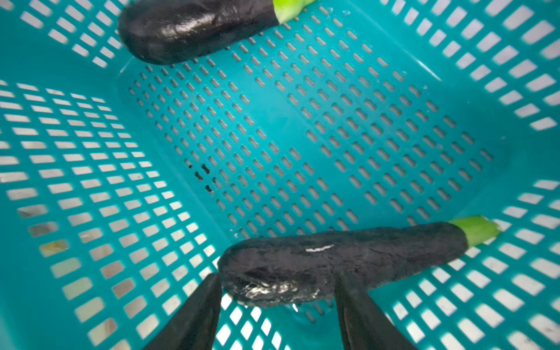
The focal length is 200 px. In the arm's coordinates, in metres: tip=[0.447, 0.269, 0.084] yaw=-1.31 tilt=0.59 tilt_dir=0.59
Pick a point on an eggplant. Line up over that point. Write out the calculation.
Eggplant: pixel (281, 270)
Where the gripper would land: (281, 266)
Offset right in the image: about 0.000 m
Offset up in the image: about -0.002 m
Image right, in the arm's axes = (cos(yaw), sin(yaw)) = (cos(-1.31), sin(-1.31)) = (0.258, -0.966)
Image up, in the arm's axes = (-sin(yaw), cos(yaw)) = (0.966, 0.258)
Move = offset right * image right + offset up * image up = 0.000 * (0.258, -0.966) + (-0.002) * (0.966, 0.258) = (-0.002, -0.001) m
New position = tip + move = (0.447, 0.269) + (-0.002, -0.001) = (0.445, 0.268) m
Distance to move = sqrt((-0.002)^2 + (-0.001)^2) = 0.002 m
Lined up to begin with (within 0.02 m)? 0.002 < 0.02, so yes
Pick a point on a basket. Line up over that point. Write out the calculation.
Basket: pixel (380, 113)
Where the gripper would land: (281, 266)
Offset right in the image: about 0.071 m
Offset up in the image: about 0.097 m
Image right, in the arm's axes = (cos(yaw), sin(yaw)) = (cos(-1.31), sin(-1.31)) = (0.258, -0.966)
Image up, in the arm's axes = (-sin(yaw), cos(yaw)) = (0.966, 0.258)
Move = offset right * image right + offset up * image up = 0.071 * (0.258, -0.966) + 0.097 * (0.966, 0.258) = (0.112, -0.044) m
New position = tip + move = (0.447, 0.269) + (0.112, -0.044) = (0.559, 0.225) m
Distance to move = sqrt(0.112^2 + (-0.044)^2) = 0.120 m
Lined up to begin with (within 0.02 m)? 0.120 >= 0.02, so no
